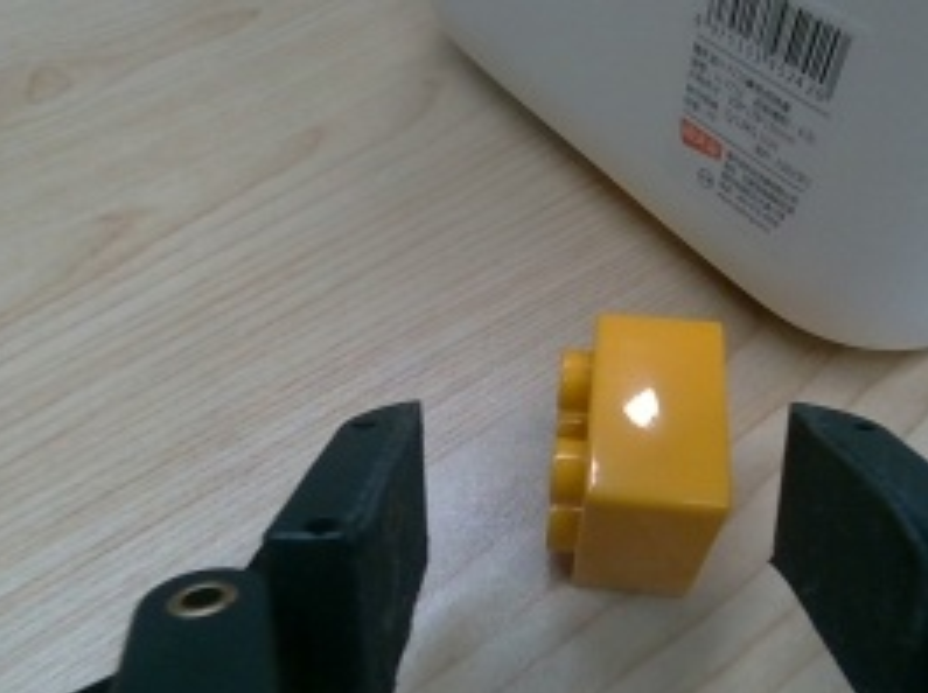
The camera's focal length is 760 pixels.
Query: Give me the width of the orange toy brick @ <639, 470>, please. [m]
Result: 0.024 metres
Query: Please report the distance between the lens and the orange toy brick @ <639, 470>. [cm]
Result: 10.0 centimetres
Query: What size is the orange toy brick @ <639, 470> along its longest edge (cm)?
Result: 4.1 centimetres
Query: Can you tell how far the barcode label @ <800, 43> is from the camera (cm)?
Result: 10.3 centimetres
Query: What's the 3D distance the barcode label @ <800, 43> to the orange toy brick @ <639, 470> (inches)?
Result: 2.4 inches
